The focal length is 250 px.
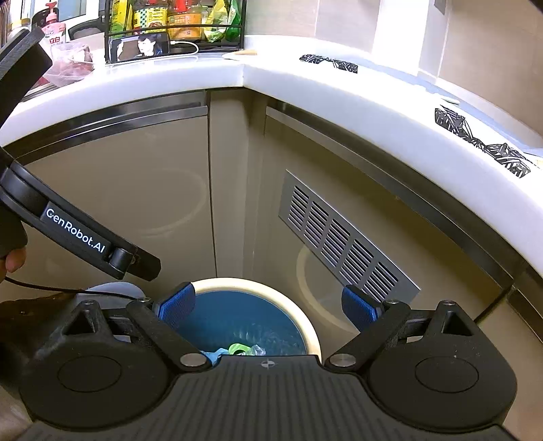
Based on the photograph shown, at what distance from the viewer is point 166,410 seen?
0.038 m

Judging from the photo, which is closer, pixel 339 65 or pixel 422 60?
pixel 339 65

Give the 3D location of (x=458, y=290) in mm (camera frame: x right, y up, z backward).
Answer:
(164, -52, -173)

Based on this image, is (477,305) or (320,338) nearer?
(477,305)

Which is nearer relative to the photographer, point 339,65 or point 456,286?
point 456,286

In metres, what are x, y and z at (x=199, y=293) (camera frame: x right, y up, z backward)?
(-0.124, -0.111, -0.425)

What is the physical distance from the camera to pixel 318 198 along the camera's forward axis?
304 mm

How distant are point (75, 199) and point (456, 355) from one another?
421 millimetres

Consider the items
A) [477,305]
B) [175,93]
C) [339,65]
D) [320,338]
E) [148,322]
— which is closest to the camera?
[148,322]

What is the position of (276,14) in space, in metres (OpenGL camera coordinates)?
(0.017, 0.568, -0.487)

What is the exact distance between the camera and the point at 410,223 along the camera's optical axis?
0.669ft

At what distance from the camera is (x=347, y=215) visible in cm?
27.1

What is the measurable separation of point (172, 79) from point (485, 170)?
0.341 m

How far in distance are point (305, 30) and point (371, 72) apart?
39.1 cm

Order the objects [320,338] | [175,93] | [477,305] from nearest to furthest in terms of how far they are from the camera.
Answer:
1. [477,305]
2. [175,93]
3. [320,338]

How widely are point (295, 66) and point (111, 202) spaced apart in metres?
0.317

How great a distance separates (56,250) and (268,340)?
1.459ft

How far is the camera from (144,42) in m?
0.467

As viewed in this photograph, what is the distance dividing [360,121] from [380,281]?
0.167m

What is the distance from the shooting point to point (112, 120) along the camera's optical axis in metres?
0.263

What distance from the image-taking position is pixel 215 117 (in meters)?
0.349

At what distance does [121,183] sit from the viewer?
326 millimetres

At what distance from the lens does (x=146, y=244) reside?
16.59 inches
